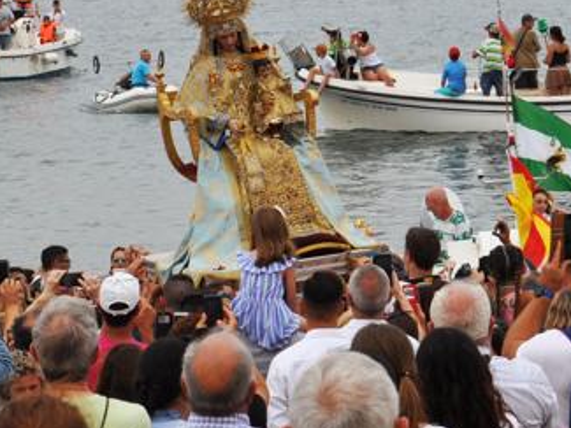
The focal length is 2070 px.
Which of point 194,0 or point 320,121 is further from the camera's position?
point 320,121

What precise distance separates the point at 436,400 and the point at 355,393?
1537 millimetres

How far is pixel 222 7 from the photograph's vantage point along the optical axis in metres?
15.5

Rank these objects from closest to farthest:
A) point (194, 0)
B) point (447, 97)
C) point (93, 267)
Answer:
point (194, 0) → point (93, 267) → point (447, 97)

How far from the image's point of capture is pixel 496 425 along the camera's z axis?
688 cm

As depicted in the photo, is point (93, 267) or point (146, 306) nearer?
point (146, 306)

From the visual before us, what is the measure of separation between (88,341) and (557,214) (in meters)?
3.69

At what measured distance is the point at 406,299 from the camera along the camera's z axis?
9.55 m

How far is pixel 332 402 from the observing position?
5.38m

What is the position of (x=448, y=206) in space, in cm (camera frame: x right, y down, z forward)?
(122, -6, 1547)

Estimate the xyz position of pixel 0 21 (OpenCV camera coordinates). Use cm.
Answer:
(-648, -438, 4704)

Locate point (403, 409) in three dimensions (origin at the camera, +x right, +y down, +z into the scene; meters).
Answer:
(0.37, 0.62, 6.59)

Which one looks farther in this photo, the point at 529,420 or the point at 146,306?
the point at 146,306

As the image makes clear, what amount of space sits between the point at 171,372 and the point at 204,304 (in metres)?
2.46

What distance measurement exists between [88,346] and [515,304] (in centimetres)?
391

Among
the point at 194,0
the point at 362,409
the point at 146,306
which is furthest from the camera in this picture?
the point at 194,0

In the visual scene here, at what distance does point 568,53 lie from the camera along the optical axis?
32.3 metres

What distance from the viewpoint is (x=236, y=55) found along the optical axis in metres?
15.9

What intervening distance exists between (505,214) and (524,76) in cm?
516

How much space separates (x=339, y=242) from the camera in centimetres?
1587

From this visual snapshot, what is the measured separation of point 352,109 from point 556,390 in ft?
91.3

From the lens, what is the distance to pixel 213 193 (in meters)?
15.9

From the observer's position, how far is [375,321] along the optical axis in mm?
7708
